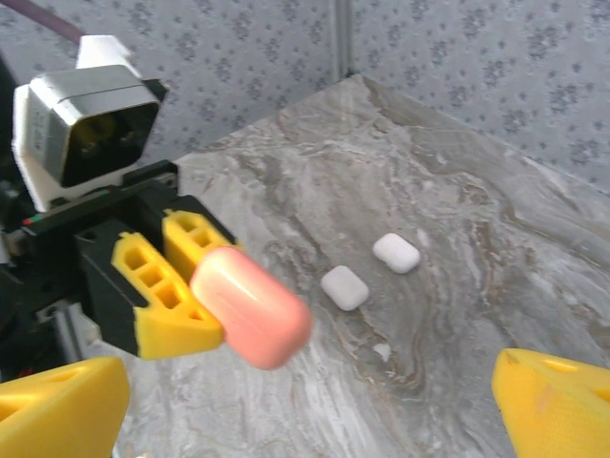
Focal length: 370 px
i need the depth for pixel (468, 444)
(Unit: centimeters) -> 35.6 centimeters.
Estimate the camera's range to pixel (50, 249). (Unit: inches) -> 6.6 inches.
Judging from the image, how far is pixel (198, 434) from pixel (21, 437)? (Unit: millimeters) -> 378 millimeters.
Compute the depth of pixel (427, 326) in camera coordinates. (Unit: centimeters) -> 43.9 centimeters.
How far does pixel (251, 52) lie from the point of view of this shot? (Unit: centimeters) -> 75.0 centimeters.
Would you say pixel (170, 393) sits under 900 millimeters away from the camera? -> Yes.
